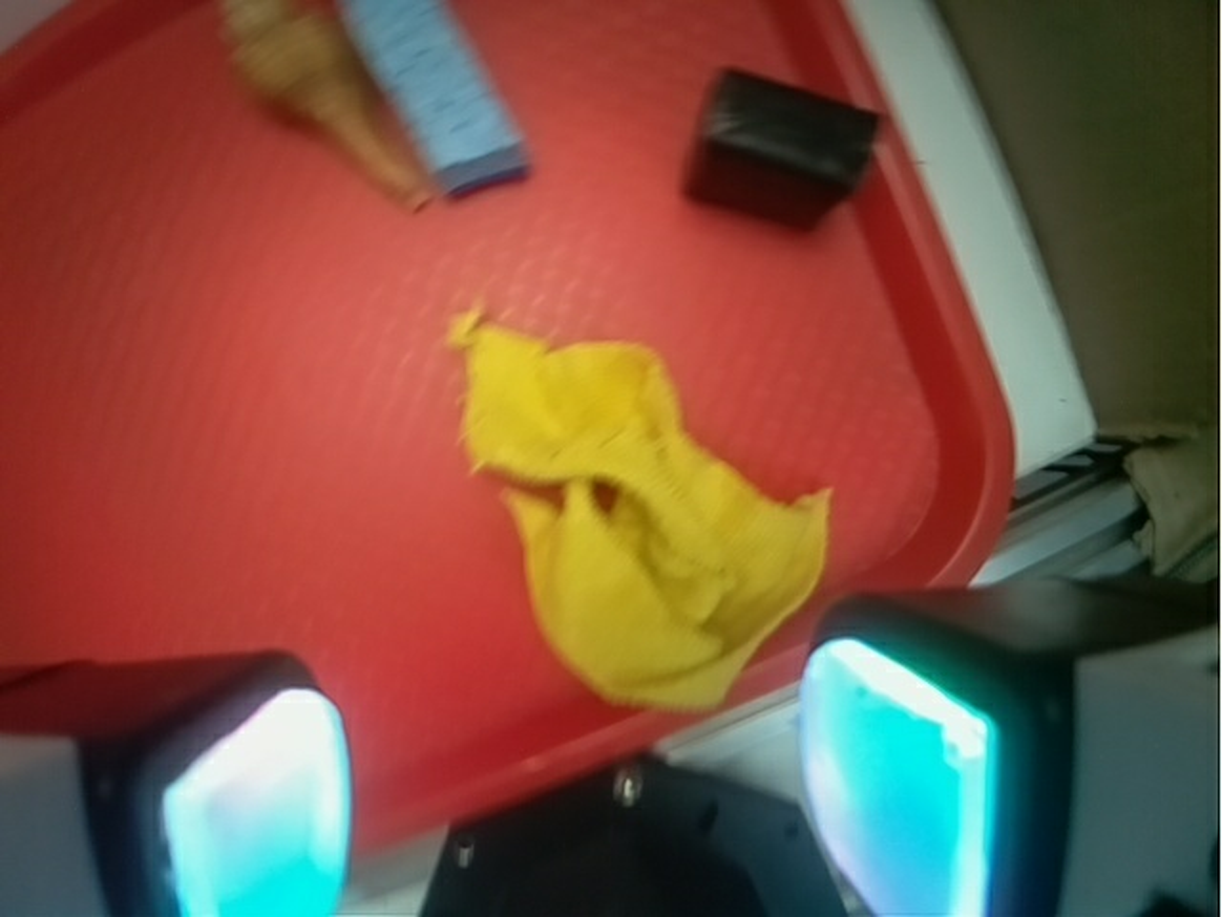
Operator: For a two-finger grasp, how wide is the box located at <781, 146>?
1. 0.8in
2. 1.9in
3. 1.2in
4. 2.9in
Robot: 2.
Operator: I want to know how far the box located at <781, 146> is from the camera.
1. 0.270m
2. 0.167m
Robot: 2.
